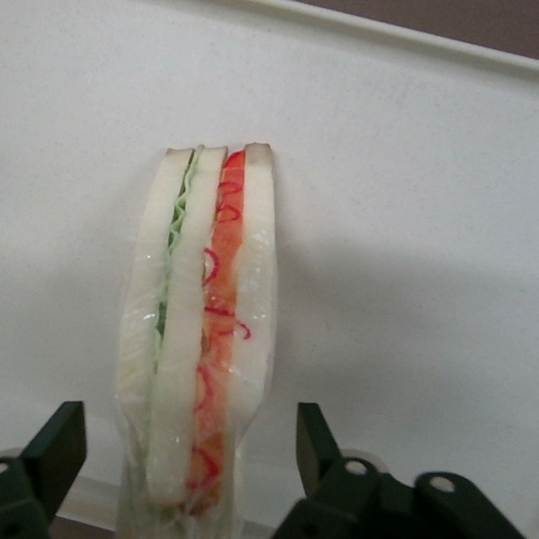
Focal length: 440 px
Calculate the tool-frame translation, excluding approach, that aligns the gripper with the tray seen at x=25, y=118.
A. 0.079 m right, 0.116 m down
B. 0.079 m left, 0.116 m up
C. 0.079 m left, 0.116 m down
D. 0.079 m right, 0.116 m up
B
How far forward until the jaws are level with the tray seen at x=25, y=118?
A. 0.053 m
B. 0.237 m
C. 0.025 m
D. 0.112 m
A
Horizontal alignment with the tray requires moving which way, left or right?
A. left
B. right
A
